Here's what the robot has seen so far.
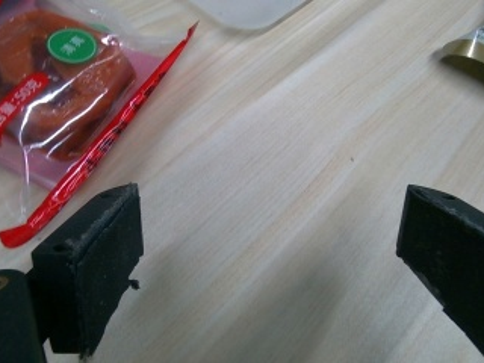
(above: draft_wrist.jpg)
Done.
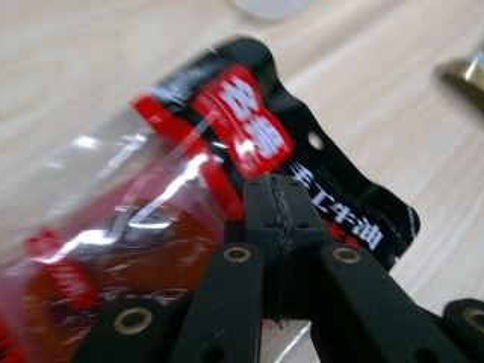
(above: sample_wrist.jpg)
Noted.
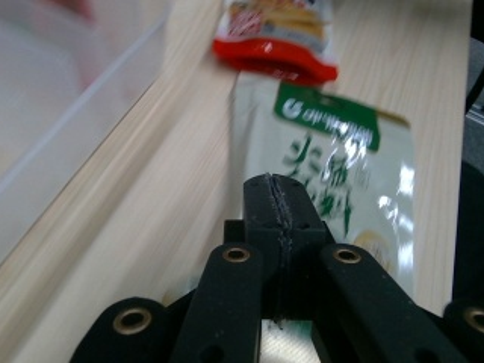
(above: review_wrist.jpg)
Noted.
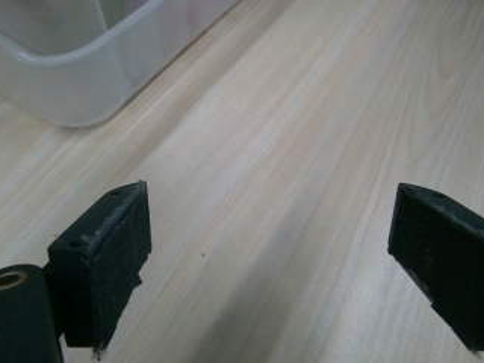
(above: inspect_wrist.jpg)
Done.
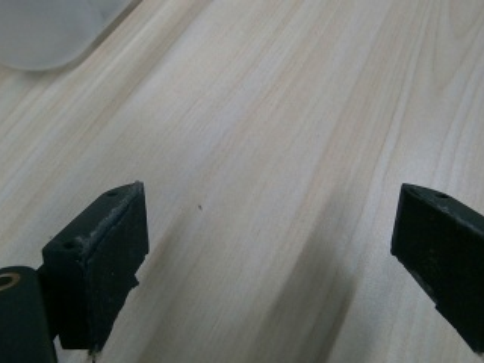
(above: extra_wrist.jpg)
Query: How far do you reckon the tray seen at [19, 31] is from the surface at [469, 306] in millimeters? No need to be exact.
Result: 187 millimeters.
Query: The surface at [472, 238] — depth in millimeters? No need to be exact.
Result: 69 millimeters.
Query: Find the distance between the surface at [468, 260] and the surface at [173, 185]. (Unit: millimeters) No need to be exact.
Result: 94 millimeters.
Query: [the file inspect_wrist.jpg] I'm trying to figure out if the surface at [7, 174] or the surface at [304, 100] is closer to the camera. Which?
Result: The surface at [7, 174].
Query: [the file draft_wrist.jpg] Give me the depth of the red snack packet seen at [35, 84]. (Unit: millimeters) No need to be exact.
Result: 116 millimeters.
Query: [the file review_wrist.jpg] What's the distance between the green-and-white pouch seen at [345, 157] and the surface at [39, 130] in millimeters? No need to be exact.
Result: 181 millimeters.
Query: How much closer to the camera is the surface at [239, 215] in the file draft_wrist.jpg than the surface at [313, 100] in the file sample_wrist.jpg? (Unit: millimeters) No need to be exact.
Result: 33 millimeters.
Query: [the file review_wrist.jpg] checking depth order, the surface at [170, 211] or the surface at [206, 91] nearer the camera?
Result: The surface at [170, 211].
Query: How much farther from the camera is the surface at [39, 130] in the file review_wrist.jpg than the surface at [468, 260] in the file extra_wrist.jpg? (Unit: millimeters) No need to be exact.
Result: 116 millimeters.
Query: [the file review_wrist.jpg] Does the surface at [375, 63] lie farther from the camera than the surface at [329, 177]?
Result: Yes.
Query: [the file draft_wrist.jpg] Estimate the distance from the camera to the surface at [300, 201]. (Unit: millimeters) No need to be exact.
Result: 133 millimeters.
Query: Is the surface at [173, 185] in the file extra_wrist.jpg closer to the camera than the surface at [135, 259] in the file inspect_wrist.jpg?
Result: No.
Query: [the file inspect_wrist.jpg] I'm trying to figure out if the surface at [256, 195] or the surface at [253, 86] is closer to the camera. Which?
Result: The surface at [256, 195].
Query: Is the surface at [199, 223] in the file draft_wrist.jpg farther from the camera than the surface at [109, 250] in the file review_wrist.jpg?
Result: No.
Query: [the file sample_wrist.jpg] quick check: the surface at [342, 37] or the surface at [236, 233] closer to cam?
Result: The surface at [236, 233].
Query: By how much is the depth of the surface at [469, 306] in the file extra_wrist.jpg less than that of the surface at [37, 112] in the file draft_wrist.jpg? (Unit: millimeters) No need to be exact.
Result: 45 millimeters.
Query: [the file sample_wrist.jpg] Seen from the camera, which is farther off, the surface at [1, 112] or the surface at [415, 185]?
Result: The surface at [415, 185].
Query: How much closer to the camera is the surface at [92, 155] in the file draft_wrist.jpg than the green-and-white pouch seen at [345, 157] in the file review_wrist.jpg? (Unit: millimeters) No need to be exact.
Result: 81 millimeters.
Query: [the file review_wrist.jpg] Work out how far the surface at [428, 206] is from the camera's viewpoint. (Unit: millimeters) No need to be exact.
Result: 208 millimeters.
